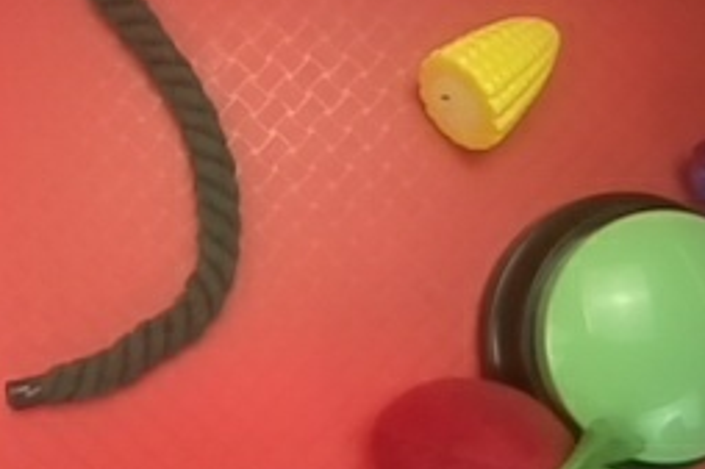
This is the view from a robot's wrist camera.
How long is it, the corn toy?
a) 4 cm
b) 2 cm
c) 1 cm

a

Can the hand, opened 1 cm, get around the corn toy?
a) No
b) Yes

a

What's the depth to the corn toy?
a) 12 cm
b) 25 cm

b

